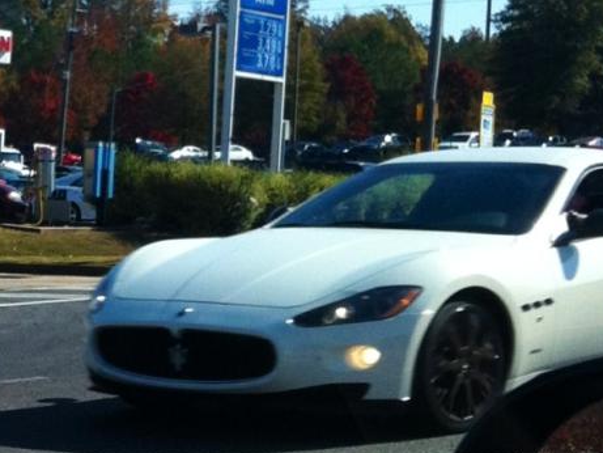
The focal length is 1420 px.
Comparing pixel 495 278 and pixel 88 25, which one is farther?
pixel 88 25

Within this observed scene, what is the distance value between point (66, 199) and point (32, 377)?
20.6 meters

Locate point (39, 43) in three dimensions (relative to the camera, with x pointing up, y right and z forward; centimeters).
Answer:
(950, -1361, 7397)

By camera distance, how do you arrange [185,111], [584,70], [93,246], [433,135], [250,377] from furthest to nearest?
[185,111], [584,70], [433,135], [93,246], [250,377]

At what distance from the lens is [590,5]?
5731cm

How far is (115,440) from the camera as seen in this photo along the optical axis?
22.8 feet

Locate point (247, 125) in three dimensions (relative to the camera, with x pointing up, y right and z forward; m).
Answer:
(5.02, -2.65, 70.09)

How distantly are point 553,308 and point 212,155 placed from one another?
1159 inches

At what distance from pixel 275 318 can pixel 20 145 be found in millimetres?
60749

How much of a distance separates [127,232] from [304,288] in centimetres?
1943

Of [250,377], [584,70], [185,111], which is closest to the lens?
[250,377]

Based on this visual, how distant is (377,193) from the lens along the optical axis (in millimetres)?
8121

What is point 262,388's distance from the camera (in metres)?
6.54

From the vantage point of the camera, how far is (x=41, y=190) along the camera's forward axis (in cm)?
2843

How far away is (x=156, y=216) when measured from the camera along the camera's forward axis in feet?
87.7

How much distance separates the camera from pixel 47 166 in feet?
94.8

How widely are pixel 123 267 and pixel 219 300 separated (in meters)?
0.90

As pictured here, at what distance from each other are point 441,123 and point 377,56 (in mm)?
13760

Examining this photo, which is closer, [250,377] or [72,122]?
[250,377]

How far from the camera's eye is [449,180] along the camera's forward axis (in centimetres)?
790

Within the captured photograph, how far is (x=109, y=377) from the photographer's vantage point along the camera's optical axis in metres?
7.01

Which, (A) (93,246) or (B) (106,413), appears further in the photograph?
(A) (93,246)

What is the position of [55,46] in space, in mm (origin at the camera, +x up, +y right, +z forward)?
(9274, -12672, 73261)
